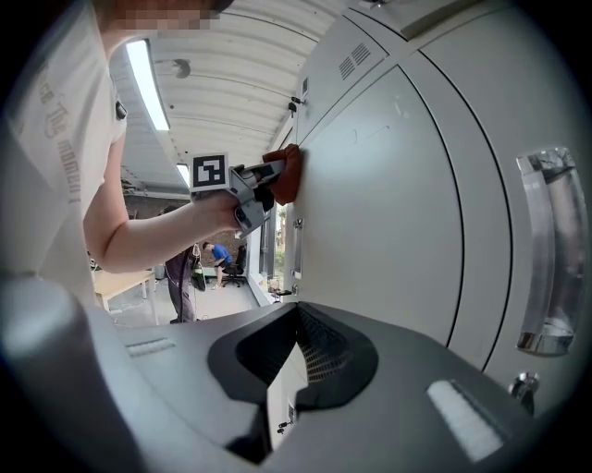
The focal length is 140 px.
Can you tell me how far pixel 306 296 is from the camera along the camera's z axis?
20.9 centimetres

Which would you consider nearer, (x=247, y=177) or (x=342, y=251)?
(x=342, y=251)

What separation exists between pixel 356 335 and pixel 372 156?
5.88 inches

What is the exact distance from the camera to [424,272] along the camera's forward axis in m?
0.076

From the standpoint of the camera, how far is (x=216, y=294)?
307.7cm

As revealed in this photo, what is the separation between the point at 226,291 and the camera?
127.76 inches

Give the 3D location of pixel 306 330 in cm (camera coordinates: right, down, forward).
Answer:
(0.6, 6.9, 9.0)

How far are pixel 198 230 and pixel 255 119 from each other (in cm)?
214.7

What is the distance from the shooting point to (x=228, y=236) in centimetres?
407.7

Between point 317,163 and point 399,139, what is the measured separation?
0.440 feet

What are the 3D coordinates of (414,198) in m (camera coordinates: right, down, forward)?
(0.086, -0.027, 0.084)

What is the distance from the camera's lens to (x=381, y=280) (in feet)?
0.346

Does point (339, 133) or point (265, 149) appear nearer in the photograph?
point (339, 133)

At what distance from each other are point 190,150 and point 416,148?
3.254 metres

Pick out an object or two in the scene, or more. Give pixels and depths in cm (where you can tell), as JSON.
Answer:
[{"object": "cloth", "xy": [285, 173], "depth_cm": 26.2}, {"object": "door", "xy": [388, 203], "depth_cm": 10.4}, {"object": "table", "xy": [120, 277]}, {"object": "seated person", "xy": [217, 254]}]

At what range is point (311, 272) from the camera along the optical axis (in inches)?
7.99

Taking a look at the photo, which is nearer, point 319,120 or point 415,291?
point 415,291

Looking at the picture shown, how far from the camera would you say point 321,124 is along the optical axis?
0.668 ft
